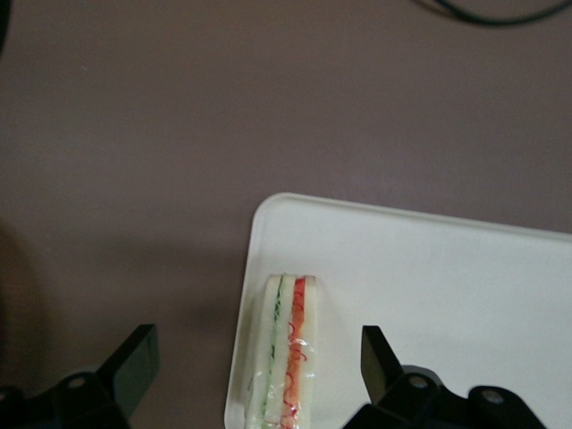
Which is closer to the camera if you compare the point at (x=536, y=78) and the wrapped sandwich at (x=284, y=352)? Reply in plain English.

Looks like the wrapped sandwich at (x=284, y=352).

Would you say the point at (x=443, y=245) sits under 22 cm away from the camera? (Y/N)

N.

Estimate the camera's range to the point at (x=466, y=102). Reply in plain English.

I'd estimate 35.5 cm.

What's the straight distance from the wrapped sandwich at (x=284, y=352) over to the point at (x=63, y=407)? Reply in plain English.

It's about 22.3 cm.

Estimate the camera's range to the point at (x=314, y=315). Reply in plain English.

Estimated at 32.6 cm.

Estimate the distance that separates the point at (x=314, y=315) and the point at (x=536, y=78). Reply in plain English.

Roughly 33.1 cm in a straight line.

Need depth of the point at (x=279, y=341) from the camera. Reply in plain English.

Its depth is about 30.6 cm.

